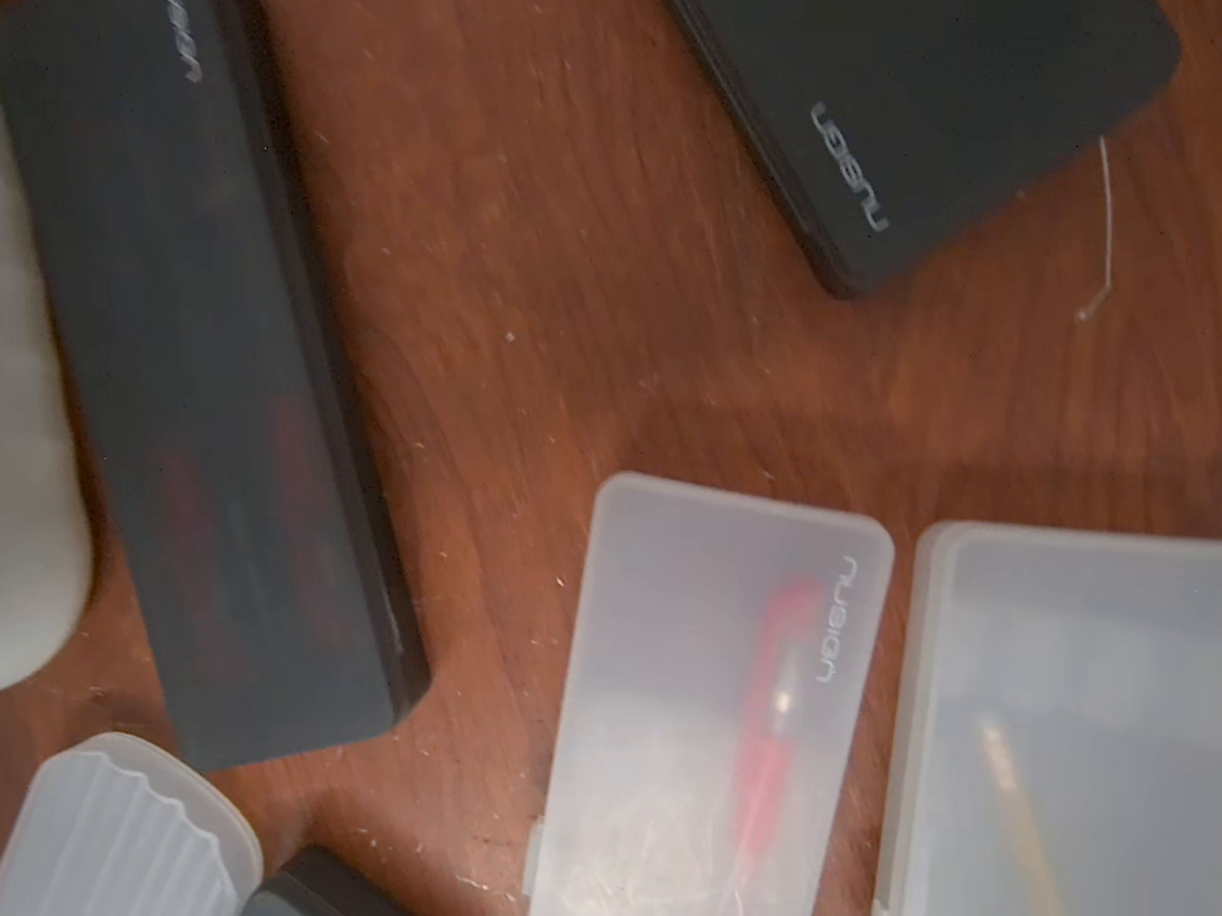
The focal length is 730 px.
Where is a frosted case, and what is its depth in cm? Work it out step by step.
Pixel: (728, 588)
Opposite edges: (542, 846), (814, 894)
Span in the image = √((814 − 542)² + (894 − 846)²) = 276 px
True span ≈ 7.0 cm
Distance from the camera = focal length × true span ÷ span in the image = 730 × 7.0 ÷ 276 = 18.5 cm
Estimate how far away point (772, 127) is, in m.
0.155
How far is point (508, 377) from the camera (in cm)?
19.8
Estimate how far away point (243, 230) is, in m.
0.183
